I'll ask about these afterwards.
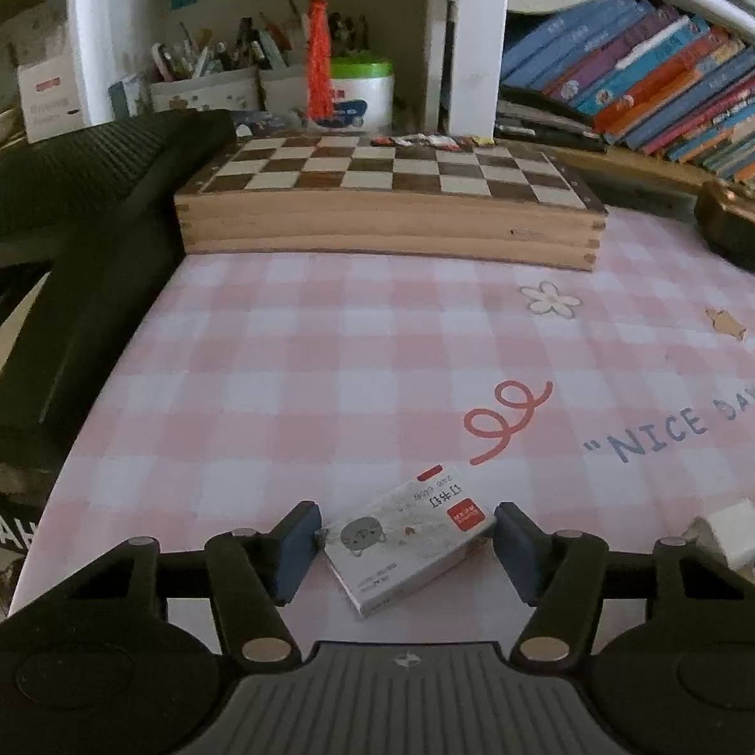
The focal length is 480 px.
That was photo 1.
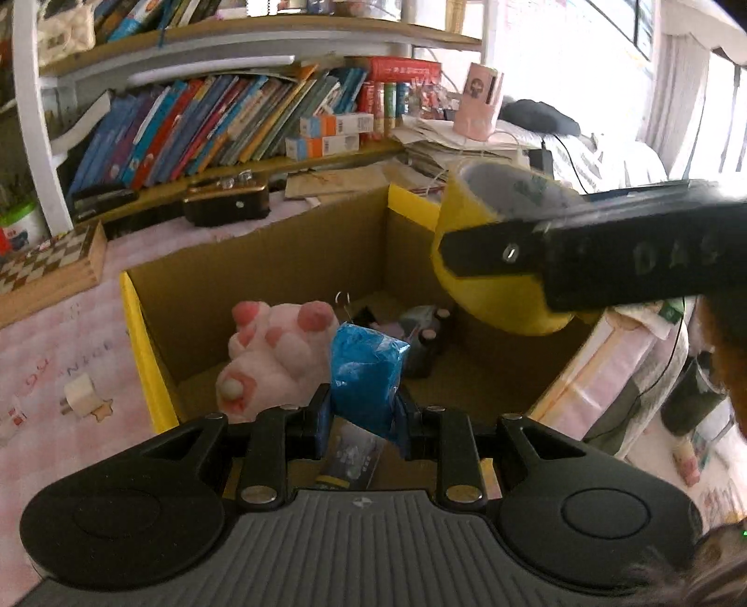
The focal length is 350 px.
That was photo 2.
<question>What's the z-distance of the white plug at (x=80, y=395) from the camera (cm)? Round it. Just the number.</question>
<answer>22</answer>
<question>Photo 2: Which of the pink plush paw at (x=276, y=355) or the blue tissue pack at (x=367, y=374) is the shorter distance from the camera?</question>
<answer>blue tissue pack</answer>
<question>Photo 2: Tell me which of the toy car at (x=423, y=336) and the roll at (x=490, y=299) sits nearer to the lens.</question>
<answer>roll</answer>
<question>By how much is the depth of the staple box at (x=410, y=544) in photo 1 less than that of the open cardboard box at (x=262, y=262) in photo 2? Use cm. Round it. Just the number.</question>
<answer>11</answer>
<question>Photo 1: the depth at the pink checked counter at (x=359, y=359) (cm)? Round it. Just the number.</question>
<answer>23</answer>
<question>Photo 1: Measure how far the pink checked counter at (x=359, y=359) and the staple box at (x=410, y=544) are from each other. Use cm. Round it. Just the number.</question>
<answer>11</answer>
